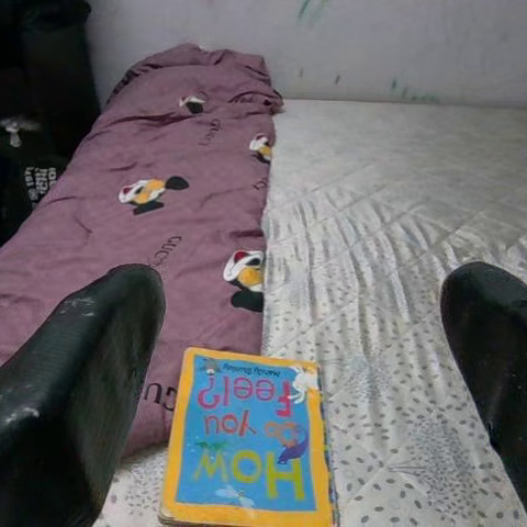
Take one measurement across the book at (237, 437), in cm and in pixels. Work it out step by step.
Actual span ≈ 16.5 cm
Edge pixels: (170, 436), (326, 439)
Span in pixels = √((326 - 170)² + (439 - 436)²) = 156 px
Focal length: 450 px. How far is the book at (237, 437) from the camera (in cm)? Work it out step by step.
Distance from the camera = focal length · actual span / span in pixels = 450 · 16.5 / 156 = 47.6 cm
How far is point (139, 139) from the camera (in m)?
1.068
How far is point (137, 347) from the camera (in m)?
0.088
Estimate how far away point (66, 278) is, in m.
0.669
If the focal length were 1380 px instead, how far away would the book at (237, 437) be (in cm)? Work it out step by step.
Distance from the camera = focal length · actual span / span in pixels = 1380 · 16.5 / 156 = 146.0 cm
